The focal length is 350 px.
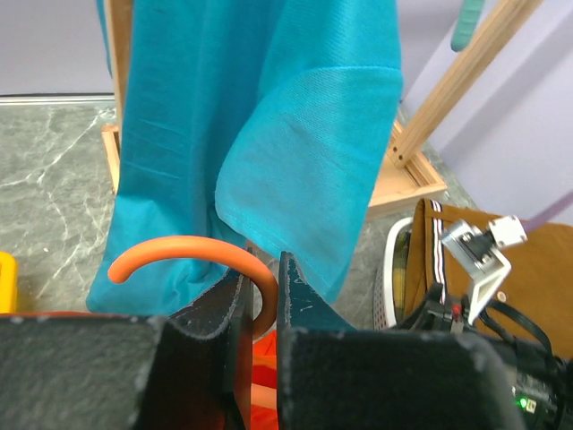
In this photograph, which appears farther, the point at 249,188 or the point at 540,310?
the point at 540,310

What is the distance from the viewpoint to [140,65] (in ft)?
0.977

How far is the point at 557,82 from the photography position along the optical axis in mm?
607

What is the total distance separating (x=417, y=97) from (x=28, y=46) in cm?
81.3

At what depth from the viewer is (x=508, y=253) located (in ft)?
1.709

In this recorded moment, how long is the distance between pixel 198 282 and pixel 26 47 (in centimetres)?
45.4

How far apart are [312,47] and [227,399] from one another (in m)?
0.162

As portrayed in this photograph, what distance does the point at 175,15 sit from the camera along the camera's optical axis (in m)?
0.265

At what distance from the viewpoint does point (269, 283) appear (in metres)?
0.108

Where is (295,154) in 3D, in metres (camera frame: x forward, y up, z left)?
(0.197, 0.035, -0.005)

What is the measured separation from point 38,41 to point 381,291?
0.631 metres

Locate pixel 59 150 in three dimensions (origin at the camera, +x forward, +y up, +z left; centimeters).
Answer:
(53.5, 10.2, 34.8)

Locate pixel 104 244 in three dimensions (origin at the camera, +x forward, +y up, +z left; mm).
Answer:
(473, -36, 246)

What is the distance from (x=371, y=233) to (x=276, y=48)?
467mm

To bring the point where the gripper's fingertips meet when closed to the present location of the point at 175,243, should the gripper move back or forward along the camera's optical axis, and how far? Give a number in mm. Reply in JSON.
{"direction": "back", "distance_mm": 40}

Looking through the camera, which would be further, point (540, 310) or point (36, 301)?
point (540, 310)

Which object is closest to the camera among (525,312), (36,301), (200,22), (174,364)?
(174,364)

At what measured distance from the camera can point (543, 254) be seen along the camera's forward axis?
534mm

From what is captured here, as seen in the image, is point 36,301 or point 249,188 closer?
point 249,188

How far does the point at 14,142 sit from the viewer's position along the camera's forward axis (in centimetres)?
52.2

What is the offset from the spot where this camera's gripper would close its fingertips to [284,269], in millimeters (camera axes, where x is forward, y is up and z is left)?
(-31, 0, -6)

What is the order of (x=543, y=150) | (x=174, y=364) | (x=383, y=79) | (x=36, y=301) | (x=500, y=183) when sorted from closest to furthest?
1. (x=174, y=364)
2. (x=383, y=79)
3. (x=36, y=301)
4. (x=543, y=150)
5. (x=500, y=183)

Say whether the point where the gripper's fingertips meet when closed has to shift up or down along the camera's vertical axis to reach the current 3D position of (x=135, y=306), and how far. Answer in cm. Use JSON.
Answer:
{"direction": "down", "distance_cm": 9.1}

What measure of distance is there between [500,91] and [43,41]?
82.1 centimetres

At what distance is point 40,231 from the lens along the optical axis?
45.9 centimetres

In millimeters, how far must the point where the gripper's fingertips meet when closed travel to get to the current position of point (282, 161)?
77

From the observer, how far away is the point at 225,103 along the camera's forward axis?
265mm
